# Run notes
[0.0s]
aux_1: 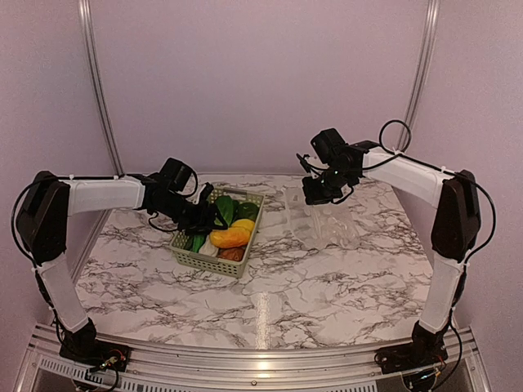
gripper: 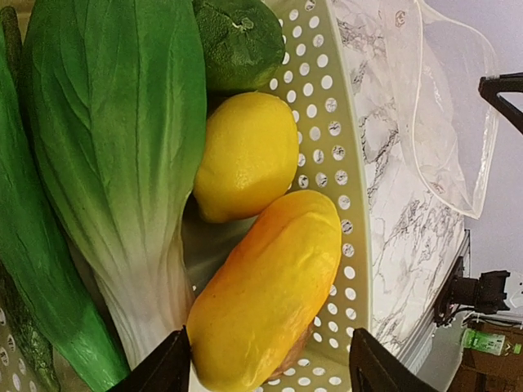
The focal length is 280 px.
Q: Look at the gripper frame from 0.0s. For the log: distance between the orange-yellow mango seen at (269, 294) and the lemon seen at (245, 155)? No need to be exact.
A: The 3D distance between the orange-yellow mango seen at (269, 294) and the lemon seen at (245, 155) comes to 0.07 m.
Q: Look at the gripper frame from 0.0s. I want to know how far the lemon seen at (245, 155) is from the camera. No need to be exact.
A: Along the camera's viewing axis, the lemon seen at (245, 155) is 0.14 m out.
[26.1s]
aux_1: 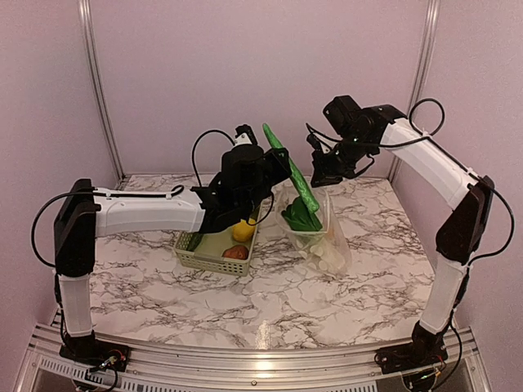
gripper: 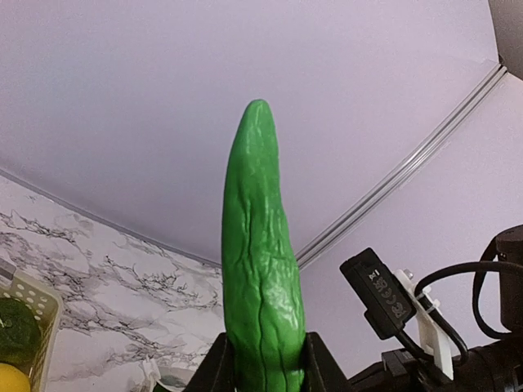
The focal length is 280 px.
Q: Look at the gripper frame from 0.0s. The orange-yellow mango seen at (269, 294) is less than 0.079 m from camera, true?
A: no
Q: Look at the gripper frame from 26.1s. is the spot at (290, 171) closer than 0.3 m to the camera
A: no
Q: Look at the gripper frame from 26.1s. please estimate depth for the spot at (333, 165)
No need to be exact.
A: Along the camera's viewing axis, the spot at (333, 165) is 0.59 m out.
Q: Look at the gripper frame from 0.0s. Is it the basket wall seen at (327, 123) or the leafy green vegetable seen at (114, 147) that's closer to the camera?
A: Of the basket wall seen at (327, 123) and the leafy green vegetable seen at (114, 147), the one in front from the camera's view is the leafy green vegetable.
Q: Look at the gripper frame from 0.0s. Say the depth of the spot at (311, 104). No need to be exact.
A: The camera sees the spot at (311, 104) at a depth of 0.17 m.
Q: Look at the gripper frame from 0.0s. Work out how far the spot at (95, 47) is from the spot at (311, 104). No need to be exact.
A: As the crow flies, the spot at (95, 47) to the spot at (311, 104) is 0.13 m.
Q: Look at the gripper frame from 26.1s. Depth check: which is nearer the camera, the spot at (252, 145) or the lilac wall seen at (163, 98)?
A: Between the lilac wall seen at (163, 98) and the spot at (252, 145), the nearer to the camera turns out to be the spot at (252, 145).
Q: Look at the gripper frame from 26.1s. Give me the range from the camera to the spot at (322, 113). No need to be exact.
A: The spot at (322, 113) sits 0.50 m from the camera.
